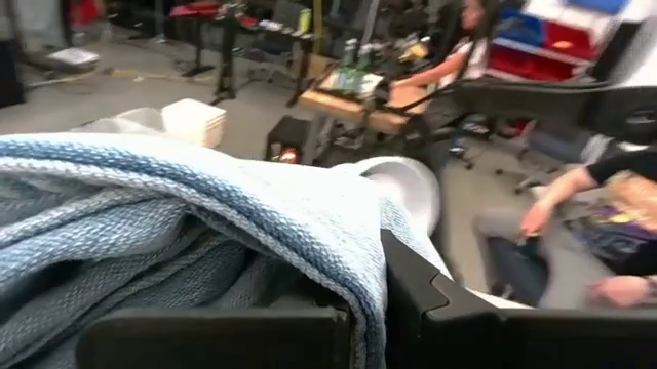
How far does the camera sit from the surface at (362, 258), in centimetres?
7.5
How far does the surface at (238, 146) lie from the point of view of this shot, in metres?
2.775
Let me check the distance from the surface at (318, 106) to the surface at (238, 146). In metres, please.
1.297
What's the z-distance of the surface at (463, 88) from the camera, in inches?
17.7
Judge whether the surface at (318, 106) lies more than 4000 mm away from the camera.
Nope.
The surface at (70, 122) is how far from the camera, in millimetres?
2468
